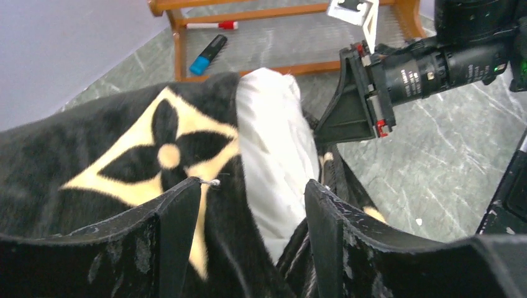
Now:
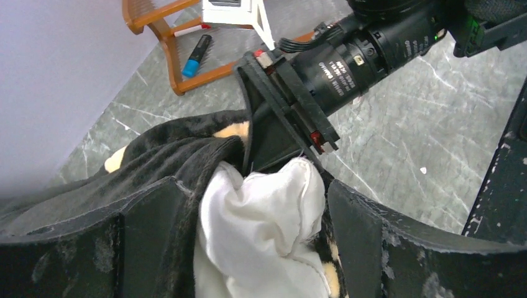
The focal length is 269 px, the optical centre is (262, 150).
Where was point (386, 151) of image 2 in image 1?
[387, 196]
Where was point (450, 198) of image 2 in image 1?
hidden
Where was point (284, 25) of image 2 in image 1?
[303, 47]
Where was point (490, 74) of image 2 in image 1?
[485, 142]
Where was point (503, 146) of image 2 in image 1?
[491, 212]
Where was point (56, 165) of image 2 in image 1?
hidden
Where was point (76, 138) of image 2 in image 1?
[49, 109]
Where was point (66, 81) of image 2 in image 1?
[54, 44]
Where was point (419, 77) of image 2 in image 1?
[424, 130]
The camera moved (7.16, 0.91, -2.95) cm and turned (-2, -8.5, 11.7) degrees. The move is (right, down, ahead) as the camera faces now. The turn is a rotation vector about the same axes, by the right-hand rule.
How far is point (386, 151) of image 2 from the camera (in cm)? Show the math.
Same point in image 1: (387, 196)
Lens distortion: small
Without the rotation = (387, 196) rotated by (2, 8.5, -11.7) degrees = (445, 157)
Disparity in x = 445 - 386 = 59 px
Pixels from centre = 445 - 262 = 183 px
Depth = (focal length * move right - pixels from centre * move ahead) / disparity = (269 * 7.16 - 183 * (-2.95)) / 59 = (1926.04 - (-539.85)) / 59 = 2465.89 / 59 = 41.8 cm
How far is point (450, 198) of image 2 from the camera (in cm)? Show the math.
Same point in image 1: hidden, so can't triangulate
Depth ≈ 37.7 cm
